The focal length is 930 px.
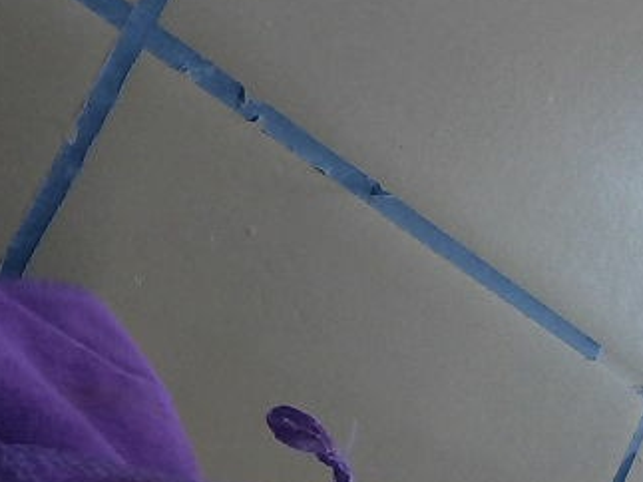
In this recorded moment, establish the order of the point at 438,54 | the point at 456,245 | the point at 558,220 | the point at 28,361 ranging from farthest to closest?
1. the point at 558,220
2. the point at 456,245
3. the point at 438,54
4. the point at 28,361

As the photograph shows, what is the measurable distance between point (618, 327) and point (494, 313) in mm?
104

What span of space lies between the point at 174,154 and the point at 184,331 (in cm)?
6.9

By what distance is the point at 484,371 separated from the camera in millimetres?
466

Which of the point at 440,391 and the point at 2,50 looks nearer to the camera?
the point at 2,50

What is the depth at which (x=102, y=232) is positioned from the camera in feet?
1.079

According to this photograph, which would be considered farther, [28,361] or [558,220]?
[558,220]

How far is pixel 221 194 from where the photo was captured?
1.169 ft

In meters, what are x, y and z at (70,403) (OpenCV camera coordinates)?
(-0.083, 0.054, 0.302)

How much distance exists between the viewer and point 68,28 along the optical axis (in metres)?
0.309

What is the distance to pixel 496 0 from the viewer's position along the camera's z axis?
1.397ft

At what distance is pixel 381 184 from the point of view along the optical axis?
40.4 cm

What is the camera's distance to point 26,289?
30.9 centimetres

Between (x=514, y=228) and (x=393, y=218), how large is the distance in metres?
0.080

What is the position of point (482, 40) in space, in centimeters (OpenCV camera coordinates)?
(7.2, -9.0, 42.5)

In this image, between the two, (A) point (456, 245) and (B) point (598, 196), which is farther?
(B) point (598, 196)

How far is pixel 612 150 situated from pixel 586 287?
0.241ft

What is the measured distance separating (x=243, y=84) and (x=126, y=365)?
115mm

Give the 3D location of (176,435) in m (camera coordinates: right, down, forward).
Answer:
(-0.056, 0.074, 0.350)

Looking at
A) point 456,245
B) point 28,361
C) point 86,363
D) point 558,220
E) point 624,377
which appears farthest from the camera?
point 624,377

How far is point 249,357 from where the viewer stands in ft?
1.239

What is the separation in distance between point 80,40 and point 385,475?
245mm

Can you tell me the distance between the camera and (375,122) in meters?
0.396
